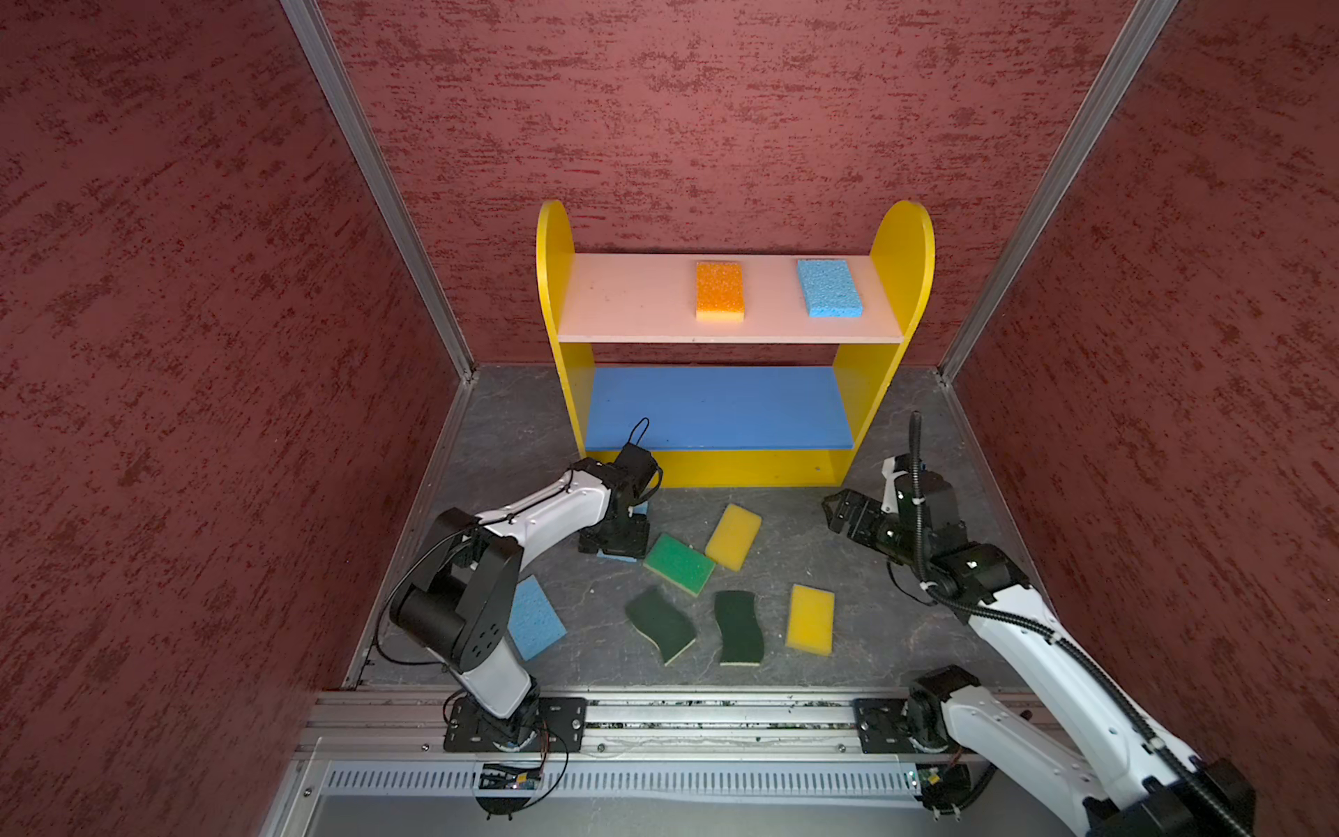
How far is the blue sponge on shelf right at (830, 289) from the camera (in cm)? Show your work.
Edge pixels: (802, 289), (857, 289)
Actual span ≈ 8.3 cm
Span in pixels = 857 - 802 = 55 px
Focal length ≈ 500 px
Distance from the camera = focal length · actual span / span in pixels = 500 · 8.3 / 55 = 75.5 cm
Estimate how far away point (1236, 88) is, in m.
0.62
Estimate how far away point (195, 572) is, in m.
0.59
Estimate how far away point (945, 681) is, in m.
0.67
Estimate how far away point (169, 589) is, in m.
0.56
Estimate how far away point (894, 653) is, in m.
0.83
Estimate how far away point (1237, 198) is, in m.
0.61
